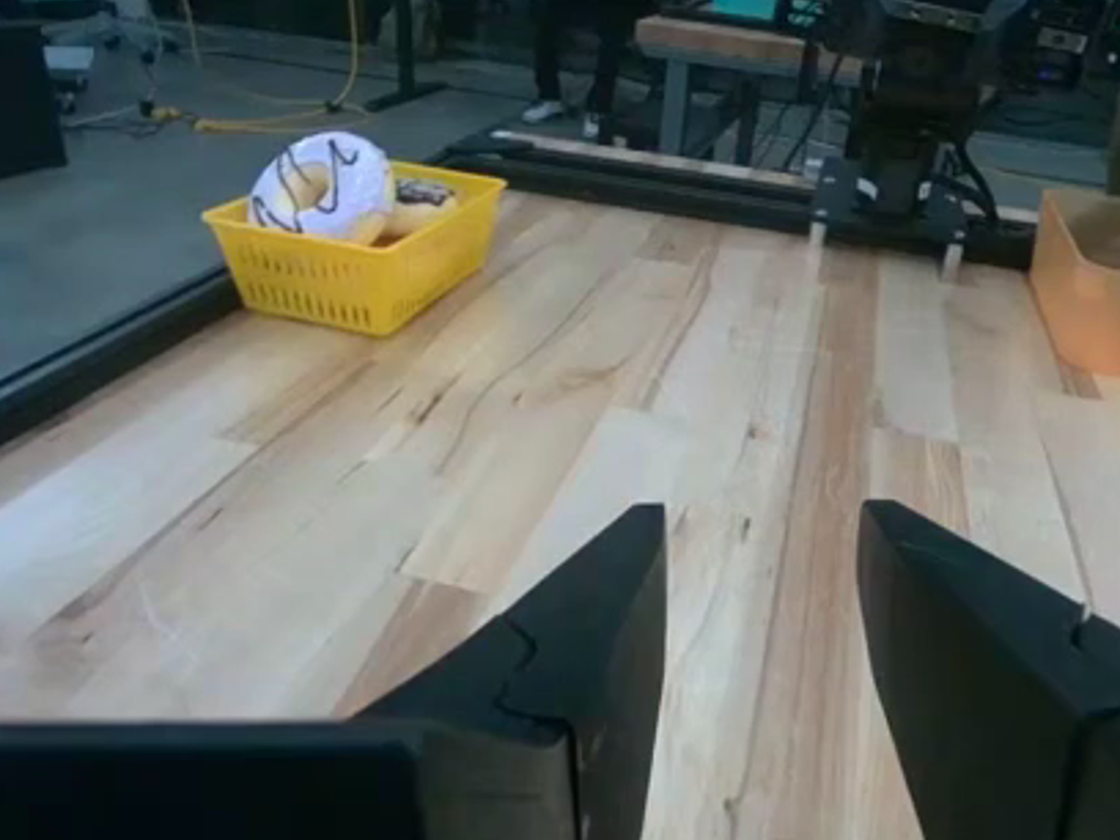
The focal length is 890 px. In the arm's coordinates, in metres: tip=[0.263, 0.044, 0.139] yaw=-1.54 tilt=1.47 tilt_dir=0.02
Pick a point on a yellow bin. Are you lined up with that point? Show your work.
Yellow bin: at (360, 289)
Going straight down, the gripper lands: below the image
Offset right in the image ≈ -0.179 m
Offset up in the image ≈ 0.362 m
Image right, in the arm's axes = (cos(yaw), sin(yaw)) = (cos(-1.54), sin(-1.54)) = (0.031, -1.000)
Image up, in the arm's axes = (-sin(yaw), cos(yaw)) = (1.000, 0.031)
Move = offset right * image right + offset up * image up = -0.179 * (0.031, -1.000) + 0.362 * (1.000, 0.031) = (0.356, 0.190) m
Goal = tip + move = (0.263, 0.044) + (0.356, 0.190) = (0.619, 0.234) m
Length of the move = sqrt(0.356^2 + 0.190^2) = 0.404 m
Lined up (within 0.02 m)? 0.404 >= 0.02, so no
